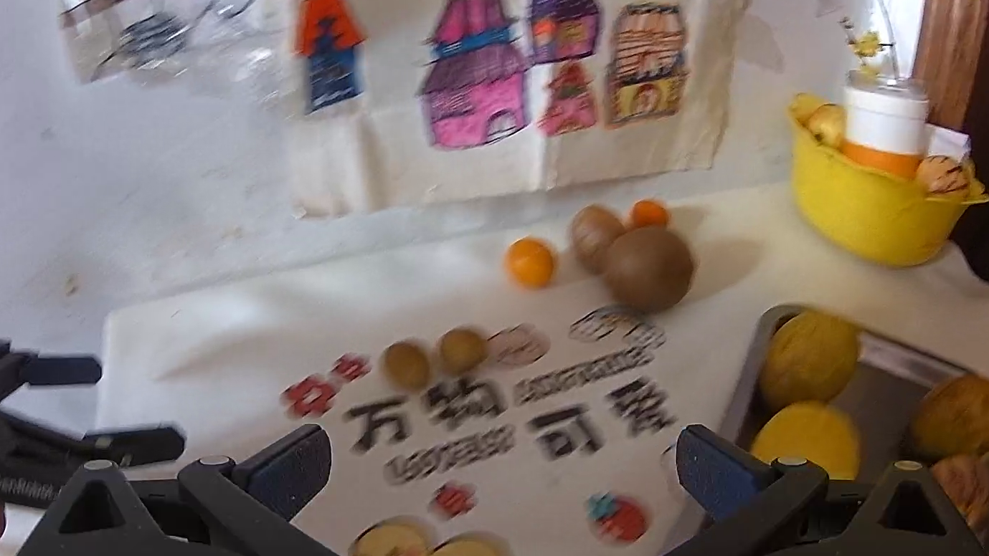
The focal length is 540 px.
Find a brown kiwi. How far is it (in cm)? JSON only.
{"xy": [650, 264], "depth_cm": 32.9}
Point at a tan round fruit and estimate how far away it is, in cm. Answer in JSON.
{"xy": [810, 364], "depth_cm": 25.9}
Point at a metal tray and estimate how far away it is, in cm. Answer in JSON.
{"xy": [893, 377], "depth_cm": 29.7}
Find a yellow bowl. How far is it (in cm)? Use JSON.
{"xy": [877, 216], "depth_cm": 36.0}
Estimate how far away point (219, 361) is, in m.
0.311
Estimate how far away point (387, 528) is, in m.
0.232
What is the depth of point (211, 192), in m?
0.335
